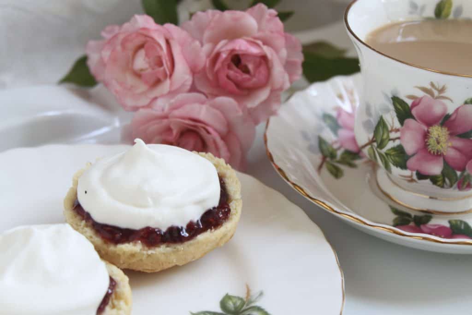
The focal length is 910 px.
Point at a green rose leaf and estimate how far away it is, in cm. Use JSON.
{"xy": [327, 66], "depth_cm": 47.7}
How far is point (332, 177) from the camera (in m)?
0.39
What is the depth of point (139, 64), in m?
0.40
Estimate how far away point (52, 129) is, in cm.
44.2
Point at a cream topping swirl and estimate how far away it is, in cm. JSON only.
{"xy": [149, 187], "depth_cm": 32.6}
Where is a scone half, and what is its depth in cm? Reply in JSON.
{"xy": [162, 251], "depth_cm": 32.3}
